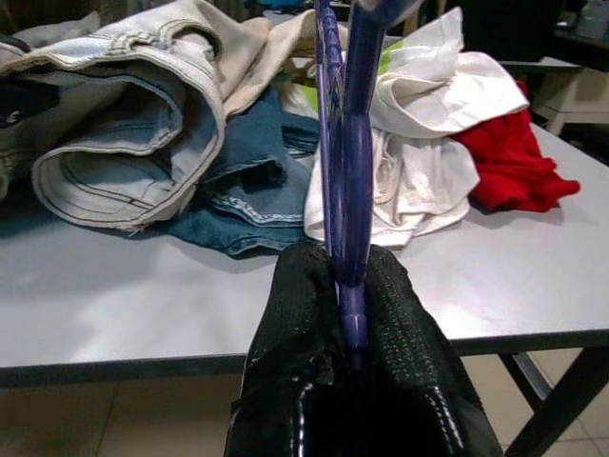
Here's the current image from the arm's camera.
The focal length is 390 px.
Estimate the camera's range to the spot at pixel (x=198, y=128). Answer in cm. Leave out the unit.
26.5
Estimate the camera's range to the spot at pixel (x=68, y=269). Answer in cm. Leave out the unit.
24.6
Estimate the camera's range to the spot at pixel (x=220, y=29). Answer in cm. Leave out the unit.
31.6
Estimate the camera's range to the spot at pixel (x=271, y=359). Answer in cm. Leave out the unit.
5.9
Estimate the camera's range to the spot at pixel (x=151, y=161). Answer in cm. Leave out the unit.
27.9
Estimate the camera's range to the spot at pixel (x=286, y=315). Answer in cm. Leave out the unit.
6.5
